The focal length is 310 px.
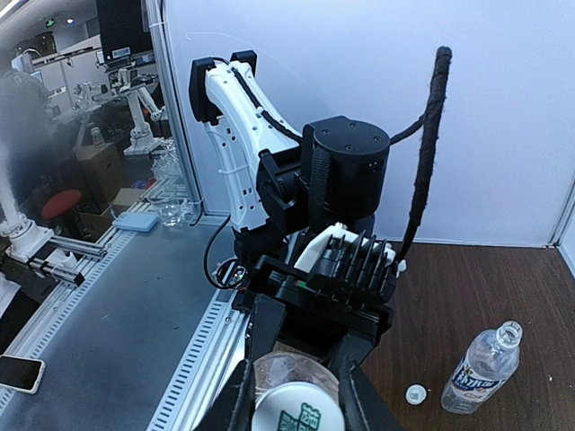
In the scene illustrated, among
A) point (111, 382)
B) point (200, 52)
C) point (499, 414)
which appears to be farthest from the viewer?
point (200, 52)

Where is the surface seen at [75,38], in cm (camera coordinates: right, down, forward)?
(-296.9, -239.9, 294.7)

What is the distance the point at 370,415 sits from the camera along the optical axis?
0.060 metres

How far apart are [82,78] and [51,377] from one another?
3568mm

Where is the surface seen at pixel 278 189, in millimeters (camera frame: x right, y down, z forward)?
(-13, -23, 282)

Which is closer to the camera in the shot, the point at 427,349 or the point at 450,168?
the point at 427,349

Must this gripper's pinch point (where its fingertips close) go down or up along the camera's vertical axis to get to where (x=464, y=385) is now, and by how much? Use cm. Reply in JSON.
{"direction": "down", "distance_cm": 16.2}

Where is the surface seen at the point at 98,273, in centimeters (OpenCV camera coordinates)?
(-49.8, 15.4, 66.6)

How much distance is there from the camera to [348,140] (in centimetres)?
21.6

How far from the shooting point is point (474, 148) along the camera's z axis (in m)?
0.573

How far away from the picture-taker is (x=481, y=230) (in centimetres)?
67.8

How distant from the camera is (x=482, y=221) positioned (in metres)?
0.663

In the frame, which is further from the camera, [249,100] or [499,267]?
[499,267]

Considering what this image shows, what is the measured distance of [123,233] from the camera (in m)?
0.805

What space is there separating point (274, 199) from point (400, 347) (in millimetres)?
358

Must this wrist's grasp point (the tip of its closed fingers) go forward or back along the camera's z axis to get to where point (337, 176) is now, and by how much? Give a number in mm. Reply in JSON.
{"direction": "forward", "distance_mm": 123}

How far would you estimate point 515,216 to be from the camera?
2.087 ft

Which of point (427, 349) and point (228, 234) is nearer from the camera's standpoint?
point (427, 349)

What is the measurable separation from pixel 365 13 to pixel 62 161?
278.1 centimetres

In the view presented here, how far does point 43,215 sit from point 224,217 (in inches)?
64.58

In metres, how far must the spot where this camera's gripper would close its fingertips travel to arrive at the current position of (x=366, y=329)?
0.099

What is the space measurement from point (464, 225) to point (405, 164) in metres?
0.235

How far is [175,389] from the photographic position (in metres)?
0.424

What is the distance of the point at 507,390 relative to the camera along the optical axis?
1.153ft

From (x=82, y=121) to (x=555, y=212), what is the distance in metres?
3.717

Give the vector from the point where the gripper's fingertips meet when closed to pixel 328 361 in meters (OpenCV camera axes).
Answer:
(0.022, 0.041, 0.088)

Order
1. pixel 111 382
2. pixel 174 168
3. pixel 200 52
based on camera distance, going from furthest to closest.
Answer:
pixel 174 168
pixel 200 52
pixel 111 382
